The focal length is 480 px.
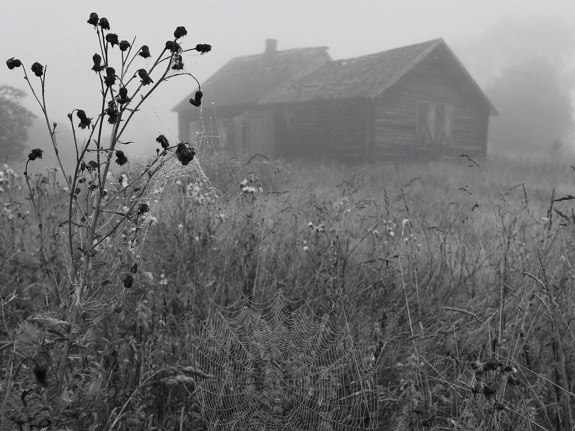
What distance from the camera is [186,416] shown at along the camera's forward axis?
2222 mm

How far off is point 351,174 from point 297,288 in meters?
11.4

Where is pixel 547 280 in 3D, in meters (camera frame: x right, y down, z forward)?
(1.11, 0.28, 2.06)

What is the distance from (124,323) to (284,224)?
2.55 metres

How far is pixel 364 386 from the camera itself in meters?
2.33

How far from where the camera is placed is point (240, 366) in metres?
2.82

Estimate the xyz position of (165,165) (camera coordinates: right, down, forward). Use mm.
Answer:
(-442, -183, 1751)

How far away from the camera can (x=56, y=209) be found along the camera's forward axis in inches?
204

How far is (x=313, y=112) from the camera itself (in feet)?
69.0

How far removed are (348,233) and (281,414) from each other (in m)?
2.34

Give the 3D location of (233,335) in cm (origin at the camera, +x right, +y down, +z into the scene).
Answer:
(-31, 69, 278)

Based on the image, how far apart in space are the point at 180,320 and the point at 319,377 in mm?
907

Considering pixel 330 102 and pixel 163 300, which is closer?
pixel 163 300

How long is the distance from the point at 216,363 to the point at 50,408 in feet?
4.28

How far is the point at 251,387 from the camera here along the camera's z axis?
2631 mm

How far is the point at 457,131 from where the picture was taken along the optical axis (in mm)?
21057

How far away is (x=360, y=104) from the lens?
19179 mm

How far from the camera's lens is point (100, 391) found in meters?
1.27

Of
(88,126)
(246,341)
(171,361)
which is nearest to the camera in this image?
(88,126)

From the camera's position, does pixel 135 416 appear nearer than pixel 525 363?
Yes

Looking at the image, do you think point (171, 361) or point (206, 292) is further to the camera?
point (206, 292)

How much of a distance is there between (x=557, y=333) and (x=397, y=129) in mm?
17990

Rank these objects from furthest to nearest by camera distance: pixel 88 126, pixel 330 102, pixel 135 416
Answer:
pixel 330 102, pixel 135 416, pixel 88 126
